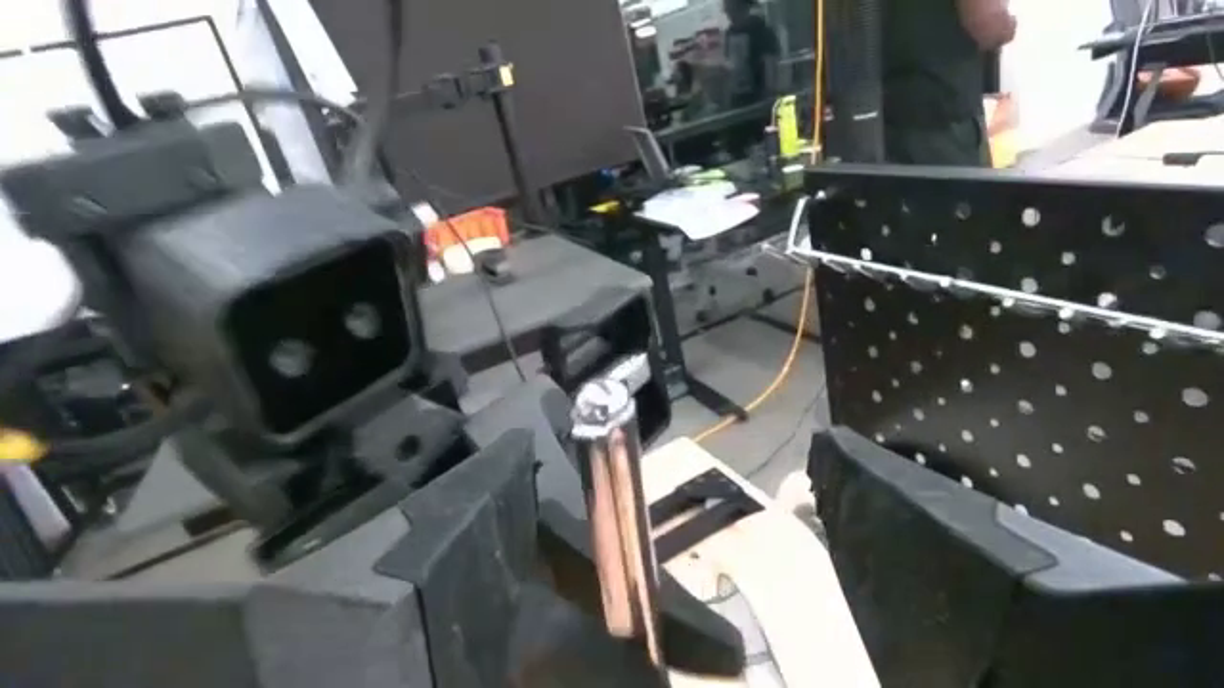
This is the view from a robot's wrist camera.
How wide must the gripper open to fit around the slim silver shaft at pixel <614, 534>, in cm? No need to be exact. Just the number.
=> 1
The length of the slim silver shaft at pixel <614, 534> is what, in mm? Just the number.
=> 47
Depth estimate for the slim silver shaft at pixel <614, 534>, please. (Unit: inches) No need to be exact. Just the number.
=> 4
